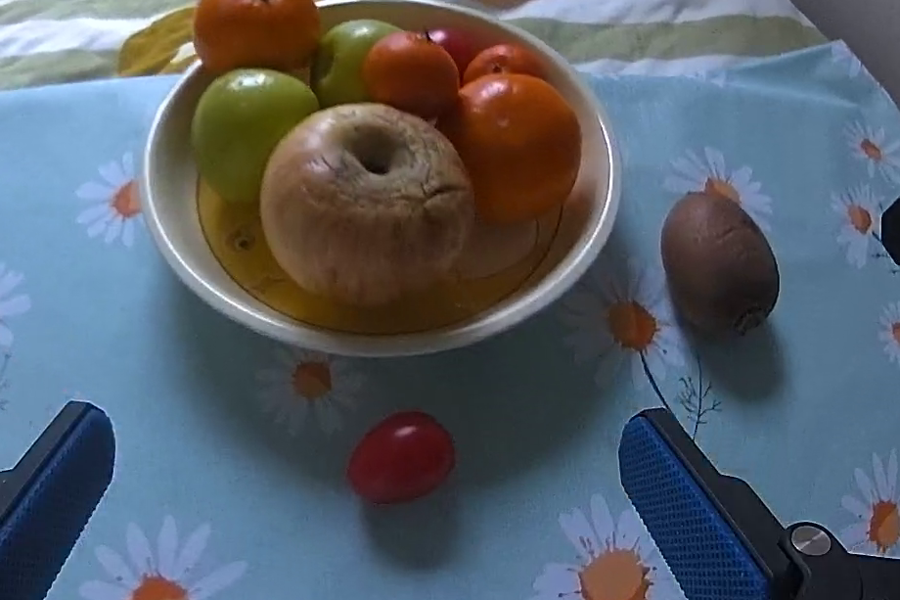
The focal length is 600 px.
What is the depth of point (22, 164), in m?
0.29
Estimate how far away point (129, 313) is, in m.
0.23
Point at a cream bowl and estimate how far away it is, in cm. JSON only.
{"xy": [609, 187], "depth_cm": 22.4}
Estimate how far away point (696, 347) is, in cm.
21.9
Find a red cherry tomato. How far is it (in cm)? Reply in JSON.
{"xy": [401, 456], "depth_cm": 17.5}
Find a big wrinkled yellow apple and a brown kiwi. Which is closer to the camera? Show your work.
Big wrinkled yellow apple: pixel (370, 207), depth: about 17.8 cm
Brown kiwi: pixel (717, 265), depth: about 20.6 cm
Compare the depths: 17.8 < 20.6
Answer: big wrinkled yellow apple
